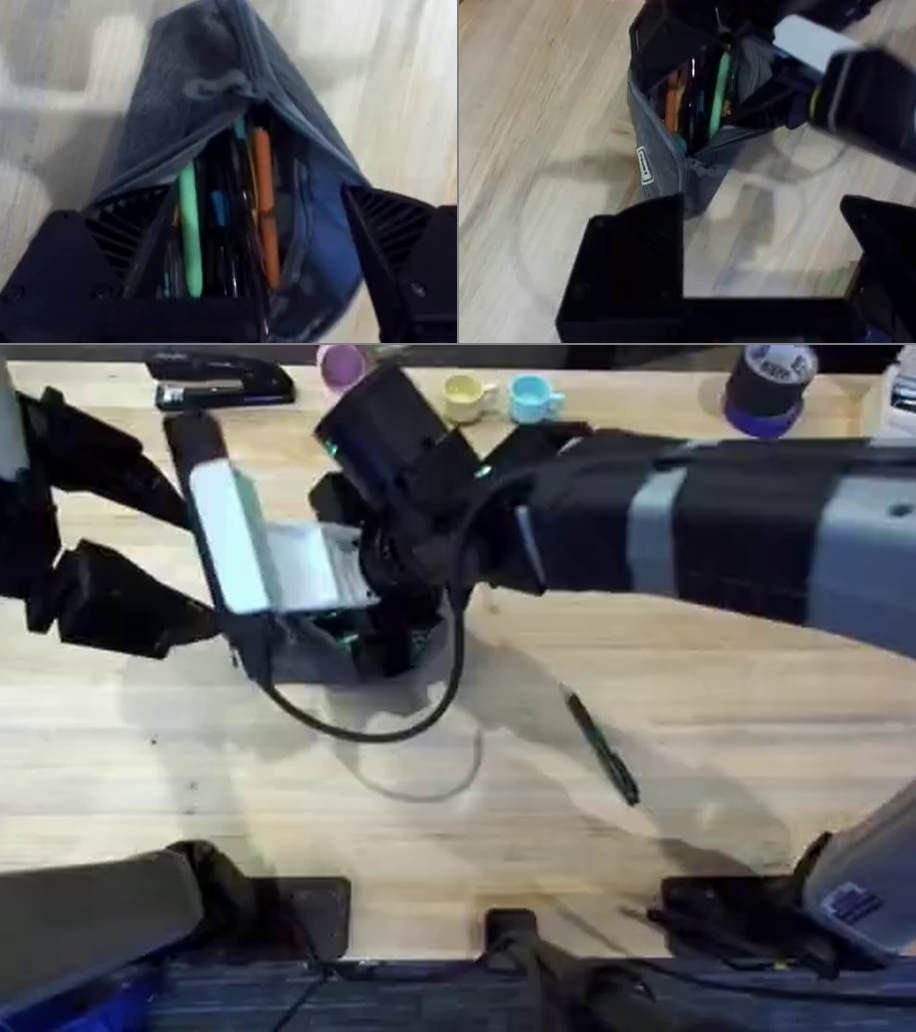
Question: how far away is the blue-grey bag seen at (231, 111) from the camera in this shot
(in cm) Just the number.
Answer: 20.6

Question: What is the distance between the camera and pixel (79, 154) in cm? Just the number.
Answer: 23.0

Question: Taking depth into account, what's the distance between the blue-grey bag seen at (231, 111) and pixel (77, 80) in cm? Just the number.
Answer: 9.6

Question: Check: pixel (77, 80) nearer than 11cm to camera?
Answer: No.

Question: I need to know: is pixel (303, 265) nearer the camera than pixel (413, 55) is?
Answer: Yes.

